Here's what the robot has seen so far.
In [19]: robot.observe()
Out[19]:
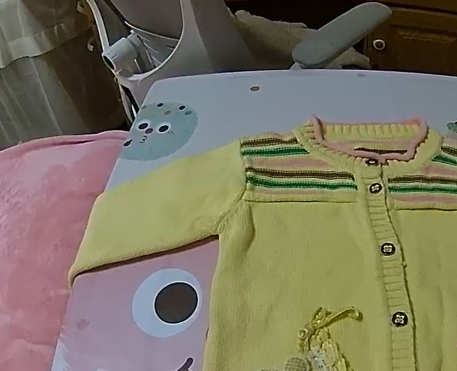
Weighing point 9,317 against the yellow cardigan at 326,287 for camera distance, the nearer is the yellow cardigan at 326,287.
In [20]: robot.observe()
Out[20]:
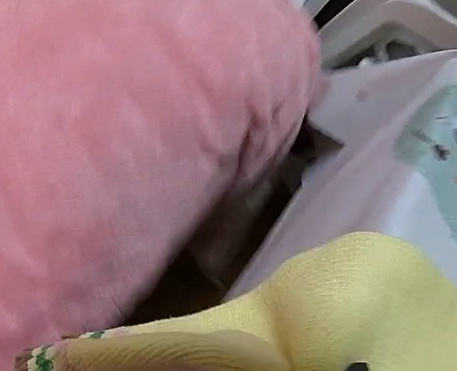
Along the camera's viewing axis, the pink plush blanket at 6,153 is 211 mm out.
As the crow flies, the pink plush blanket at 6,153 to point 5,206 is 30 mm.
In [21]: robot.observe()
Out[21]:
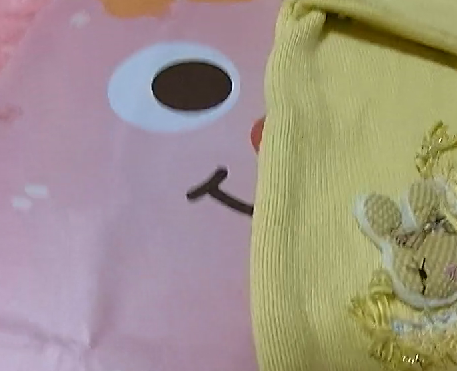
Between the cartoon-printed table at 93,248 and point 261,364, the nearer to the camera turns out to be point 261,364.
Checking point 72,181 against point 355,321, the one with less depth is point 355,321.
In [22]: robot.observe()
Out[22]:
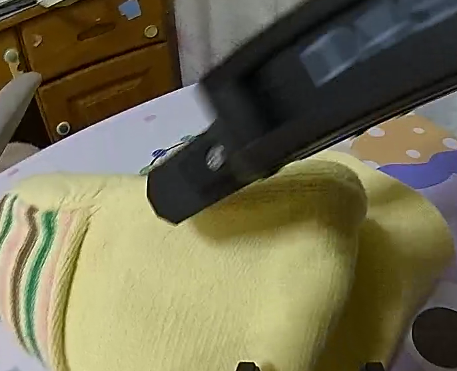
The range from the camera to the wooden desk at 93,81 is 941 mm.
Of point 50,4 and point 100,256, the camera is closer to point 100,256.
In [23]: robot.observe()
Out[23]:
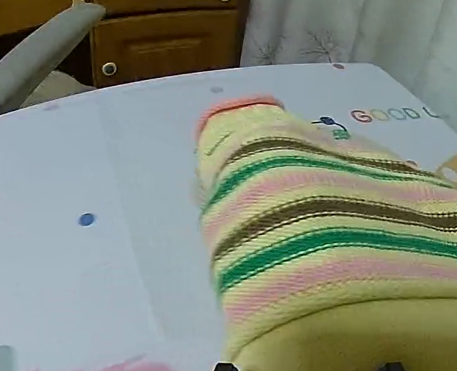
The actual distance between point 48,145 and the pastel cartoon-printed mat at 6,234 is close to 90 mm.
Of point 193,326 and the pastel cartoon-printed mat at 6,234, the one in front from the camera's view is point 193,326.
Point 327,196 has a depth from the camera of 157 mm.
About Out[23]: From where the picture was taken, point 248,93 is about 375 mm away.
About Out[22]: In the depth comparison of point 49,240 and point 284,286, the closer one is point 284,286.
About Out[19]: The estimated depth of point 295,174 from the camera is 429 mm.
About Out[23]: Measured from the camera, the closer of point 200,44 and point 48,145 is point 48,145.
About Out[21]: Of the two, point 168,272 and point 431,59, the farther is point 431,59.
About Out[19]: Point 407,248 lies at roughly 346 mm from the camera.
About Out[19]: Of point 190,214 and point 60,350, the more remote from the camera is point 190,214.
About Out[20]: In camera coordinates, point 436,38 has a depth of 321 mm.
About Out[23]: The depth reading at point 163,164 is 291 mm.
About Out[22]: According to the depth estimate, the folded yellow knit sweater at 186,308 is 143 mm from the camera.
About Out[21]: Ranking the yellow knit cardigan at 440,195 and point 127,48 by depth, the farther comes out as point 127,48.
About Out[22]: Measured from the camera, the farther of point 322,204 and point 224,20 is point 224,20.
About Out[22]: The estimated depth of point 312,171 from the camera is 140 mm.
